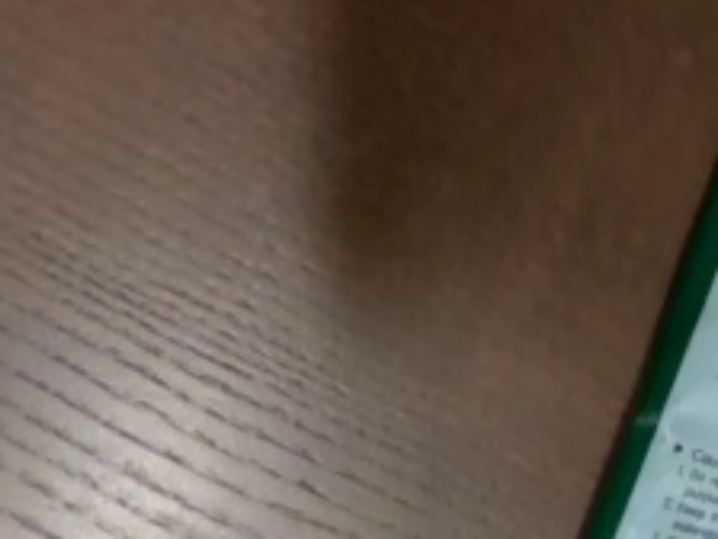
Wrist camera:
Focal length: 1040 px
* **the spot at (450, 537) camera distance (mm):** 202
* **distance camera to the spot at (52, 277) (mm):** 199
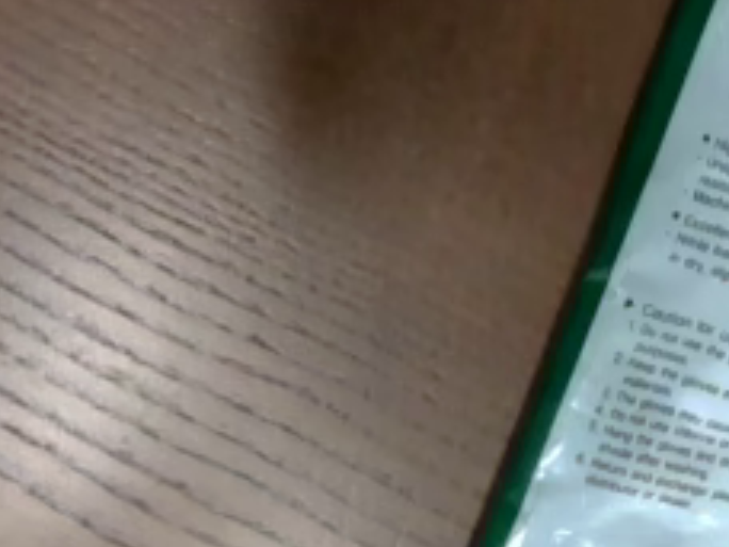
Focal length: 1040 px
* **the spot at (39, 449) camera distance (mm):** 211
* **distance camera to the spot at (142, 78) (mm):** 192
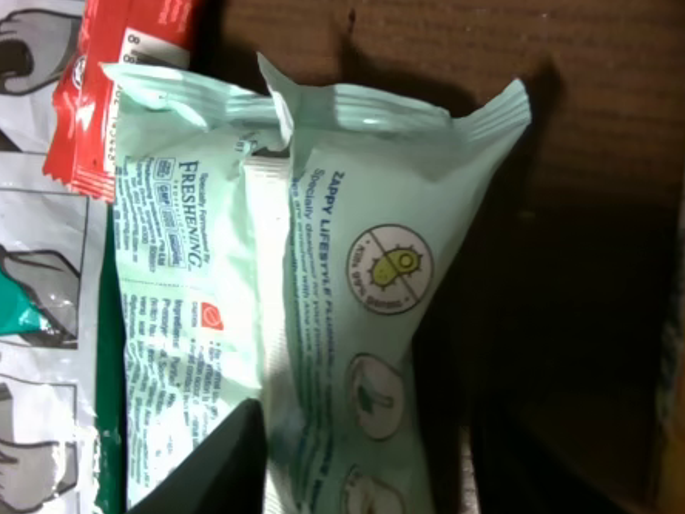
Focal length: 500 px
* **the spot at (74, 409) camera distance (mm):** 126
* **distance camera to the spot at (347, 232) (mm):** 78
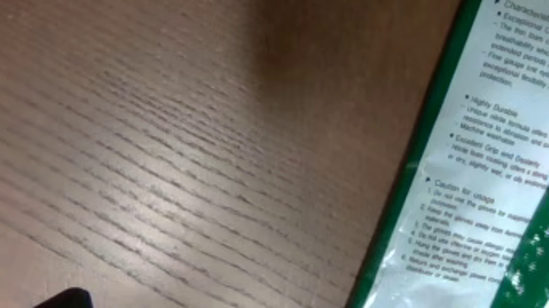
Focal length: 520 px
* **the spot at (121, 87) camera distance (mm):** 197
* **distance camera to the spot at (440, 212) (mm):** 194
